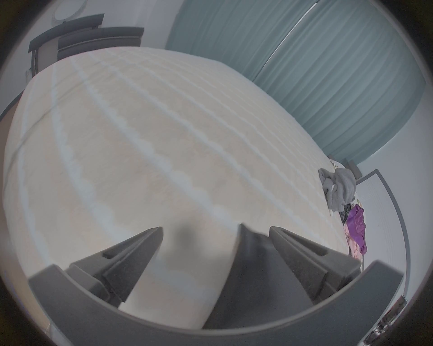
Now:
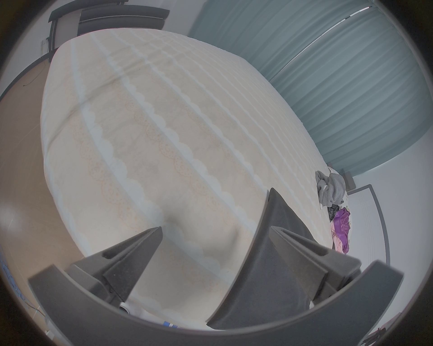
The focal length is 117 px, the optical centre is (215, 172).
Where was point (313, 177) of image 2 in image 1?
[317, 178]
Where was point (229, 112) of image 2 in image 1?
[178, 115]
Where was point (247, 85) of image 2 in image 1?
[219, 83]
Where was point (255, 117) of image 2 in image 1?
[224, 116]
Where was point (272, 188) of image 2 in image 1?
[248, 224]
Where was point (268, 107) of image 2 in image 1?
[248, 103]
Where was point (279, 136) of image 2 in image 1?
[264, 135]
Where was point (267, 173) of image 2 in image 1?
[241, 196]
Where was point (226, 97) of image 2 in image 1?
[179, 98]
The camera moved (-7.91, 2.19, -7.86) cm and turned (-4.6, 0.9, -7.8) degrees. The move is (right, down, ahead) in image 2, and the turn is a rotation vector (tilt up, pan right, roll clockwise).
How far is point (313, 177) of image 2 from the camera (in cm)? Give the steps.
Match in image 1: (317, 178)
Lens distortion: too large to triangulate
Depth: about 43.4 cm
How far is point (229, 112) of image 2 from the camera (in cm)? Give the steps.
Match in image 1: (178, 115)
Lens distortion: too large to triangulate
Depth: about 24.1 cm
